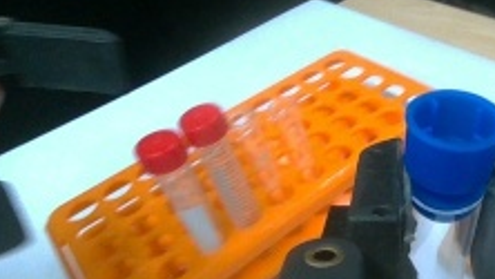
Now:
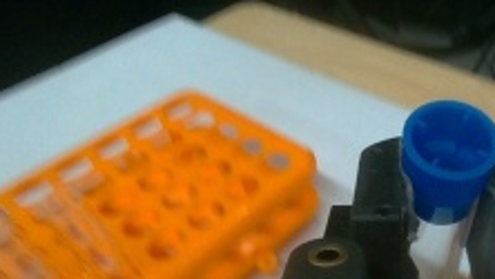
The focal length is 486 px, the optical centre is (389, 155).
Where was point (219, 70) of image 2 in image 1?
[355, 40]
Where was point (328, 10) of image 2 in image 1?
out of view
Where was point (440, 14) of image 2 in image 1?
out of view
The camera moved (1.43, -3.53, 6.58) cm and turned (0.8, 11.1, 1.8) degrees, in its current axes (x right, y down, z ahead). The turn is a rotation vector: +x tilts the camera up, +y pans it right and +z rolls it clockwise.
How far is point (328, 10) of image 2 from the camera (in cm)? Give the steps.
In image 1: out of view, so can't triangulate
Estimated depth ~ 154.7 cm
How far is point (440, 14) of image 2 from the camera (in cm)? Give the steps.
In image 1: out of view, so can't triangulate
Estimated depth ~ 153.9 cm
